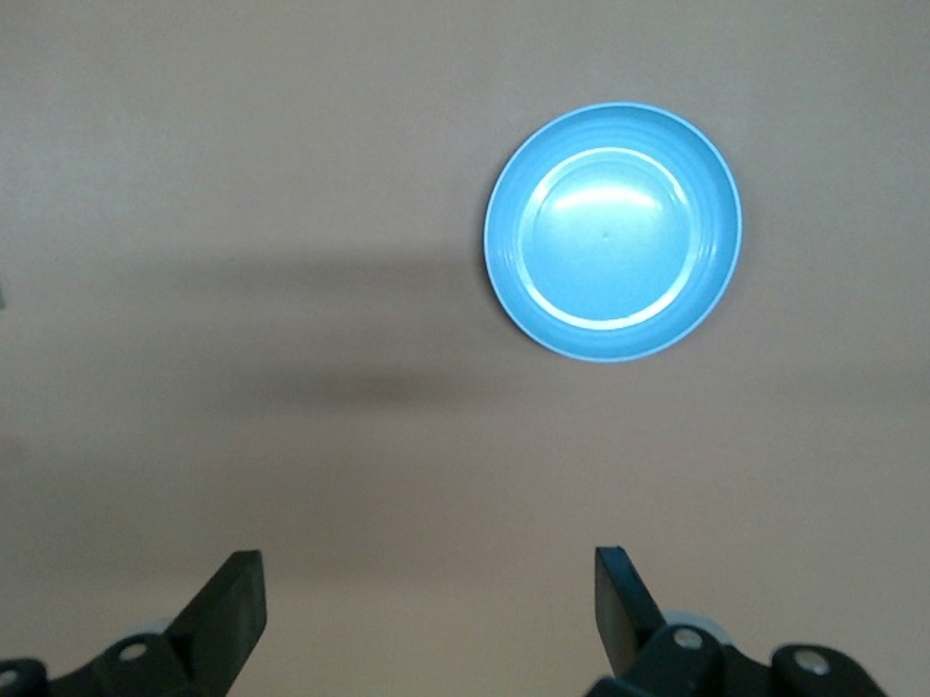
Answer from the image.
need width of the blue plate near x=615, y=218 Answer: 195 millimetres.
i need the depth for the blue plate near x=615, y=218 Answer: 446 millimetres.
